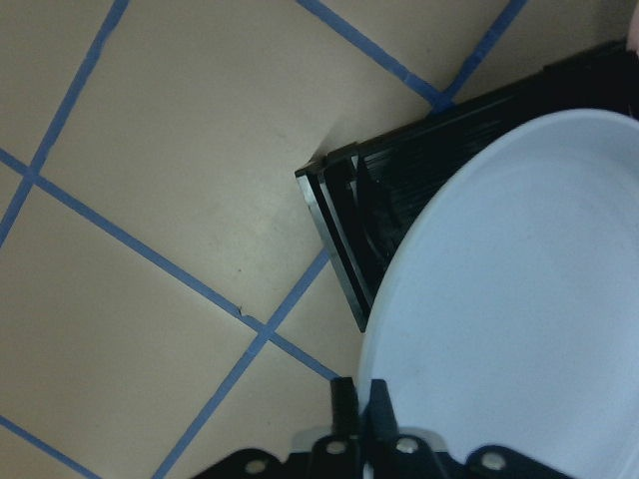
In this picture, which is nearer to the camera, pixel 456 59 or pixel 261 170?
pixel 456 59

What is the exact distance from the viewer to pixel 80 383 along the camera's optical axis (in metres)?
0.43

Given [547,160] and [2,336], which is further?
[2,336]

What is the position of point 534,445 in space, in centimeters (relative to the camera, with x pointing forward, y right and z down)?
(21.4, 9.8, 9.5)

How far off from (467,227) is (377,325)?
59 millimetres

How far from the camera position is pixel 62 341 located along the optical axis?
16.47 inches

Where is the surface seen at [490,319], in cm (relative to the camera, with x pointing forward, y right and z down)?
(19.7, 7.2, 3.3)

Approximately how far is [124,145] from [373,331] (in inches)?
11.69

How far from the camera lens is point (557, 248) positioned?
0.20 m

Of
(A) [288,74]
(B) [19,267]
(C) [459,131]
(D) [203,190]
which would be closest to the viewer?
(C) [459,131]

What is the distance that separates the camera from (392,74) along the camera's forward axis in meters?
0.34

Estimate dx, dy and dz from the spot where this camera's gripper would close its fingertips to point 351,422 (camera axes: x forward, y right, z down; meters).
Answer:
(-0.032, -0.004, -0.007)

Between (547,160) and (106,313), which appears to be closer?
(547,160)

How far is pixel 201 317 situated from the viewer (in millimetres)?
403

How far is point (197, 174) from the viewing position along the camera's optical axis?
0.37m

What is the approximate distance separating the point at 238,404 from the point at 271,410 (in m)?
0.03

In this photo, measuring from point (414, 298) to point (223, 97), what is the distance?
24.6 centimetres

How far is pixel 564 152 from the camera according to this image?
186 mm

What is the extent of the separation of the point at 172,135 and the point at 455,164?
8.57 inches

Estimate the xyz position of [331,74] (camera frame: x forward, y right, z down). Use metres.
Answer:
(0.344, 0.007, -0.124)

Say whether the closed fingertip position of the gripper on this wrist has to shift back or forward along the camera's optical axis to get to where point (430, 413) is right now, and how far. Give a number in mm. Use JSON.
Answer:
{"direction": "forward", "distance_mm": 30}

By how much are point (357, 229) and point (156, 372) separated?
237 mm

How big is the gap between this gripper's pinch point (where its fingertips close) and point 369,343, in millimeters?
25

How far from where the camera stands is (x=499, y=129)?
0.32 meters

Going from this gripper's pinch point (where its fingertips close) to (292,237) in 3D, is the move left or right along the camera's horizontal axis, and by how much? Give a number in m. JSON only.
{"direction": "left", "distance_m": 0.037}

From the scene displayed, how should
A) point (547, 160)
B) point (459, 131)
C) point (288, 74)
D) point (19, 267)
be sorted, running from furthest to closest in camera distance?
point (19, 267), point (288, 74), point (459, 131), point (547, 160)

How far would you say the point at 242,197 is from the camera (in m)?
0.37
